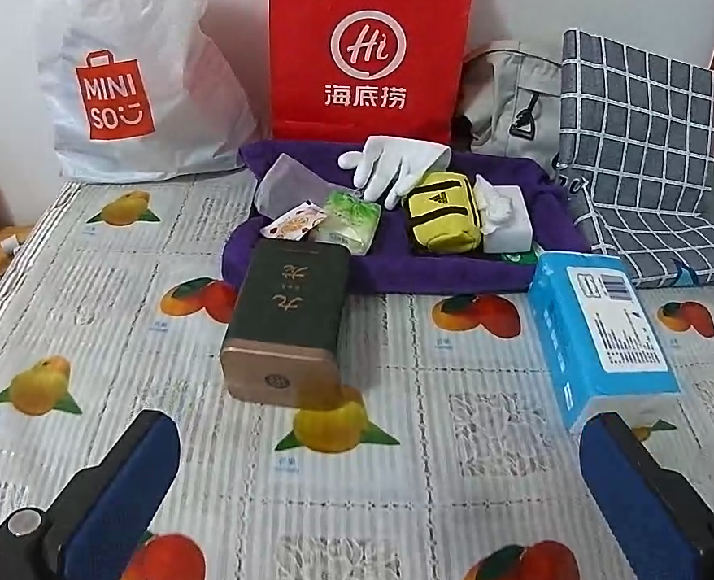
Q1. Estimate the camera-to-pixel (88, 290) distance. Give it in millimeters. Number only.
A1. 434

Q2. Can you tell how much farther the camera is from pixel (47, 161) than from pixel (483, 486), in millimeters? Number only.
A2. 377

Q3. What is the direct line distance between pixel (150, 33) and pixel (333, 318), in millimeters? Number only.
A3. 334

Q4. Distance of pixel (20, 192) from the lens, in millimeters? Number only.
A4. 735

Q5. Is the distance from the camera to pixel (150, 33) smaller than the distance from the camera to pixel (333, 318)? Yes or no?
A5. no

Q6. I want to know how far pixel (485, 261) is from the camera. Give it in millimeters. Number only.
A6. 443

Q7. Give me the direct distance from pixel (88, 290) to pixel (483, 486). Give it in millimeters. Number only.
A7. 389

